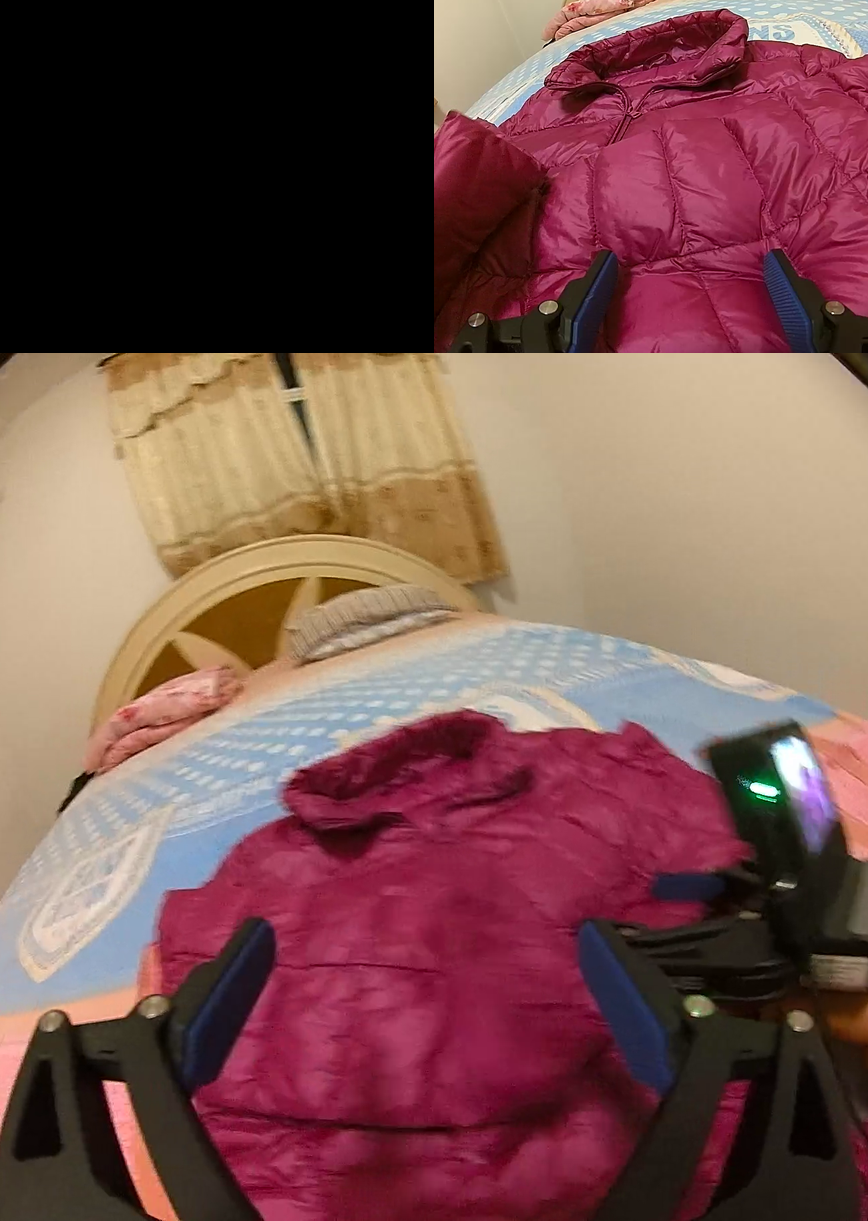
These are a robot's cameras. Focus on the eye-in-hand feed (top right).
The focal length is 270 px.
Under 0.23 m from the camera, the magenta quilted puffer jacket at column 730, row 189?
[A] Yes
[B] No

[A] Yes

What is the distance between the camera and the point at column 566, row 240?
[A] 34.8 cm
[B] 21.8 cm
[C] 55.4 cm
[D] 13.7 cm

[D] 13.7 cm

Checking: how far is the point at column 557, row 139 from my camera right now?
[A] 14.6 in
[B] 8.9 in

[B] 8.9 in

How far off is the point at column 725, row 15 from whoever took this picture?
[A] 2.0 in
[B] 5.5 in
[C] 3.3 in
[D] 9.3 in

[D] 9.3 in

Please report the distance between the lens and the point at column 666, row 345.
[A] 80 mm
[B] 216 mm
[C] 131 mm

[A] 80 mm

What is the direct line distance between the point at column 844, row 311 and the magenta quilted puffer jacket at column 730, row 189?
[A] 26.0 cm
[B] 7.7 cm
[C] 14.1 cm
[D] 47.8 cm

[B] 7.7 cm

